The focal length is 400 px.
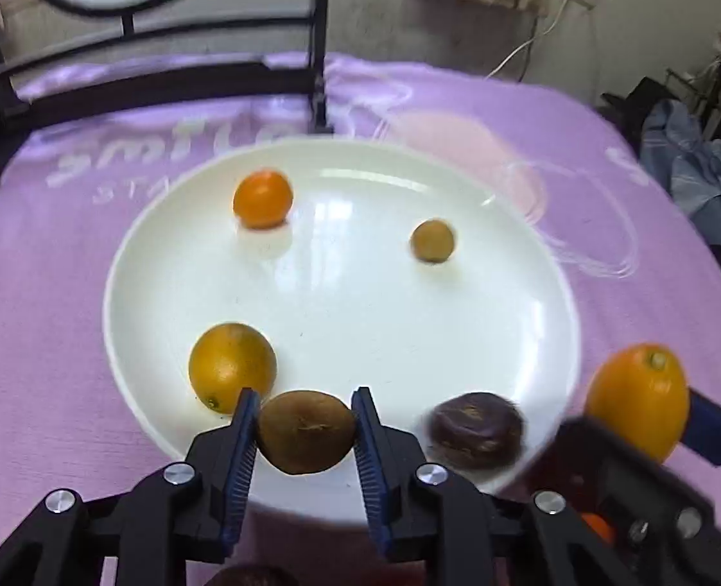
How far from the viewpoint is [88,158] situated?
279 mm

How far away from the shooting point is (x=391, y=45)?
0.872 meters

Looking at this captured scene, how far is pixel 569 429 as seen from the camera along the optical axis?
9.4 cm

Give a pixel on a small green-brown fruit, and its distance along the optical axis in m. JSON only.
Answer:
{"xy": [432, 242], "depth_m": 0.237}

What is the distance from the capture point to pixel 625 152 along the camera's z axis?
1.392ft

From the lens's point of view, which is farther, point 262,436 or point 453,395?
point 453,395

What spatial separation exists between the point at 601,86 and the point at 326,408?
138.2 cm

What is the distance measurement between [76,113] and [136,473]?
34.8cm

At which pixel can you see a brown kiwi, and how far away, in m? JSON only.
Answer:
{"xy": [307, 431], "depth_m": 0.100}

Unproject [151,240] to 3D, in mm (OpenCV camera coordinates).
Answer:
(-119, -31, 203)

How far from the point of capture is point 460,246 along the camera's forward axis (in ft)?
0.856

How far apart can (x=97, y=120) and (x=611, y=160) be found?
58.3 centimetres

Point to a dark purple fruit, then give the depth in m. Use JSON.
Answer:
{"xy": [477, 430], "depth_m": 0.152}

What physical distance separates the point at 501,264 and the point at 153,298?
21.4 cm

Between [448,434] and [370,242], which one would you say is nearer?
[448,434]

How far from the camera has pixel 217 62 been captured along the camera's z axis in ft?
0.995

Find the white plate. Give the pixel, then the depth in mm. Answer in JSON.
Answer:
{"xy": [438, 189], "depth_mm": 276}

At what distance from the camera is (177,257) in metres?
0.214

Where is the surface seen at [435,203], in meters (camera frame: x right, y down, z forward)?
(0.055, -0.064, 0.276)

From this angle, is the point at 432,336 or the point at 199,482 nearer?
the point at 199,482

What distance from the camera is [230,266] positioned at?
22.5 cm
